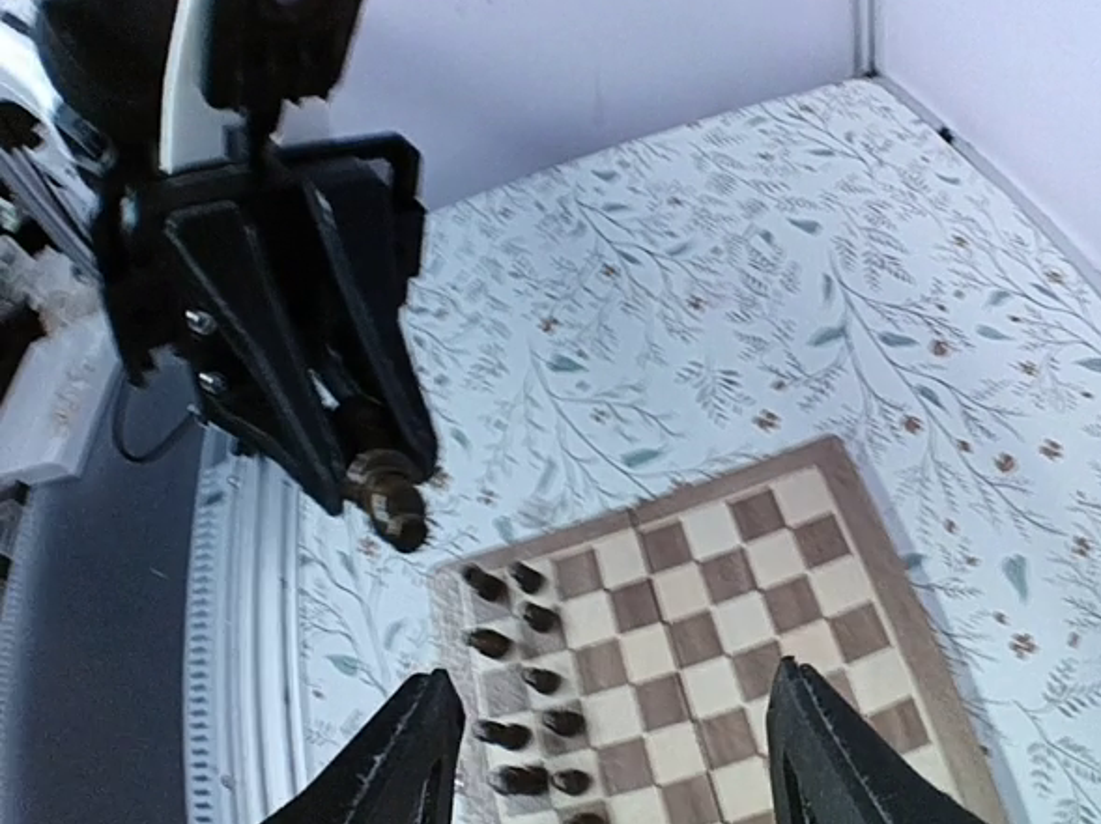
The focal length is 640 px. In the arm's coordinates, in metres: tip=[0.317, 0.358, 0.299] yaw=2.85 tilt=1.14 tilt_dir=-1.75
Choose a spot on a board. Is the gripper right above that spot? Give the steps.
Board: at (795, 593)
Where the gripper would land: (733, 771)
Error right in the picture ≈ 0.046 m
Error up in the picture ≈ 0.098 m
Picture right, in the arm's axes = (cos(yaw), sin(yaw)) = (cos(2.85), sin(2.85)) = (-0.958, 0.287)
Picture up, in the arm's axes = (-sin(yaw), cos(yaw)) = (-0.287, -0.958)
Move = error right × picture right + error up × picture up = 0.046 × (-0.958, 0.287) + 0.098 × (-0.287, -0.958) = (-0.072, -0.081) m
Goal = tip + move = (0.317, 0.358) + (-0.072, -0.081) = (0.245, 0.277) m
Distance to move = √((-0.072)² + (-0.081)²) = 0.108 m
Lined up (within 0.02 m)? 0.108 ≥ 0.02, so no
